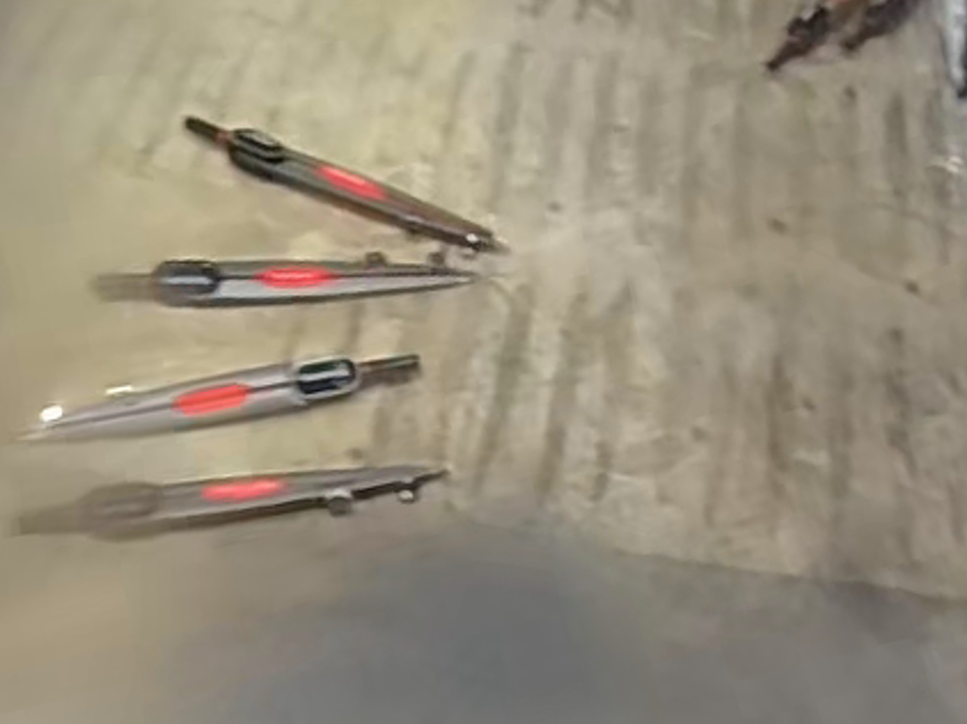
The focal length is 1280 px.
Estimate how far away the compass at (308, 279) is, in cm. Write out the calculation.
Opposite edges: (93, 286), (478, 274)
True size ≈ 13.9 cm
Apparent size = √((478 − 93)² + (286 − 274)²) = 385 px
Distance from the camera = focal length × true size ÷ apparent size = 1280 × 13.9 ÷ 385 = 46.2 cm
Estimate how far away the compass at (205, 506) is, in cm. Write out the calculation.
Opposite edges: (16, 520), (445, 476)
True size ≈ 13.6 cm
Apparent size = √((445 − 16)² + (520 − 476)²) = 431 px
Distance from the camera = focal length × true size ÷ apparent size = 1280 × 13.6 ÷ 431 = 40.4 cm
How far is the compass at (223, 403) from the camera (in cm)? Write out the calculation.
Opposite edges: (27, 429), (418, 368)
True size ≈ 13.3 cm
Apparent size = √((418 − 27)² + (429 − 368)²) = 396 px
Distance from the camera = focal length × true size ÷ apparent size = 1280 × 13.3 ÷ 396 = 43.0 cm
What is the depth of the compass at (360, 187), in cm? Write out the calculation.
Opposite edges: (183, 125), (500, 252)
True size ≈ 13.1 cm
Apparent size = √((500 − 183)² + (252 − 125)²) = 341 px
Distance from the camera = focal length × true size ÷ apparent size = 1280 × 13.1 ÷ 341 = 49.2 cm
